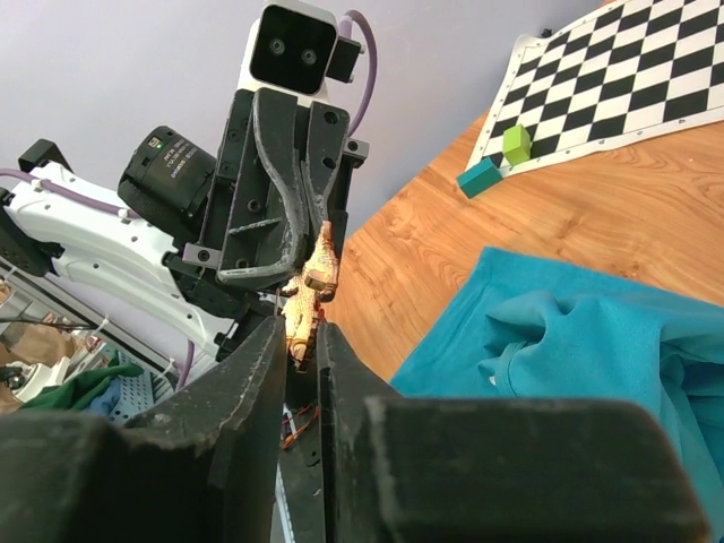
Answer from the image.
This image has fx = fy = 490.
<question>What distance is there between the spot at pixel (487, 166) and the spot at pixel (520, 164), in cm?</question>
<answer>about 4.2 centimetres</answer>
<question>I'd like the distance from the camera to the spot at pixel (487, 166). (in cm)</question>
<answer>about 63.5 centimetres</answer>
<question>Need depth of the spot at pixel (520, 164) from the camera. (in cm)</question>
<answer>about 63.4 centimetres</answer>
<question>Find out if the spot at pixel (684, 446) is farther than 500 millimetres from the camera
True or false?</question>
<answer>false</answer>
